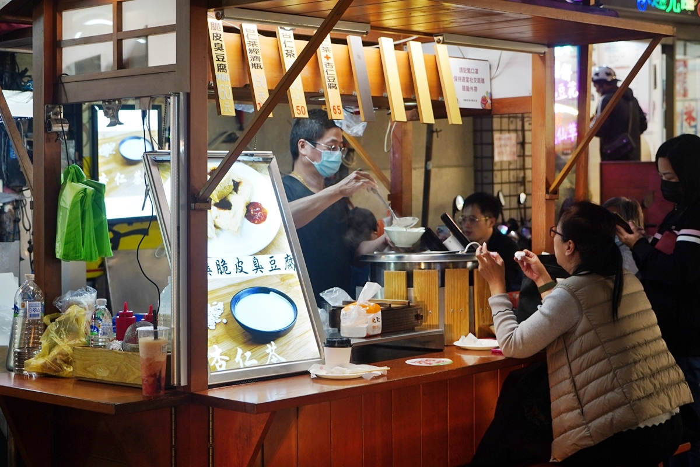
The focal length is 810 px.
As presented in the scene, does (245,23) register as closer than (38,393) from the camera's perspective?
No

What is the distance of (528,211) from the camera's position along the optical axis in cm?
890

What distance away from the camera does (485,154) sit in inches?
351

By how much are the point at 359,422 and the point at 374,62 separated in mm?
2043

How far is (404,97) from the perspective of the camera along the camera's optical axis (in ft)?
15.5

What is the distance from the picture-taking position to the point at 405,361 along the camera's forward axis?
11.9ft

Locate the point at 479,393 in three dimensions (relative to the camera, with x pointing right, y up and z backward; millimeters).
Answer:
(628, -772, -3938)

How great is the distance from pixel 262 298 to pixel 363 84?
134 cm

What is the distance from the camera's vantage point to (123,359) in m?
3.14

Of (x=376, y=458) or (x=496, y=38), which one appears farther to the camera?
(x=496, y=38)

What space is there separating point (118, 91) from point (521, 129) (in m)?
6.21

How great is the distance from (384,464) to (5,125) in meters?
2.30

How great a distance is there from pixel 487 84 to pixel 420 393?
104 inches

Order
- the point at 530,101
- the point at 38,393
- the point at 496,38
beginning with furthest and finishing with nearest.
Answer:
the point at 530,101 → the point at 496,38 → the point at 38,393

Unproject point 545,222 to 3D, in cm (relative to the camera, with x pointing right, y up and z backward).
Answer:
(119, 7, -493)

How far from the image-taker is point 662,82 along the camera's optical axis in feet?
29.3

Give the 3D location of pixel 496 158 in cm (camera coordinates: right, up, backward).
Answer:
(160, 82, -885)

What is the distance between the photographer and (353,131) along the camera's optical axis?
5.51m

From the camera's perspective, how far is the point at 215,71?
346 cm

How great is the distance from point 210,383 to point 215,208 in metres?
0.79

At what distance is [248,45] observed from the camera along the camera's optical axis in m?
3.74

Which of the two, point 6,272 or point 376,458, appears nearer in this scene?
point 376,458

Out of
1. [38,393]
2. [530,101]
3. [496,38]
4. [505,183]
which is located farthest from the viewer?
[505,183]
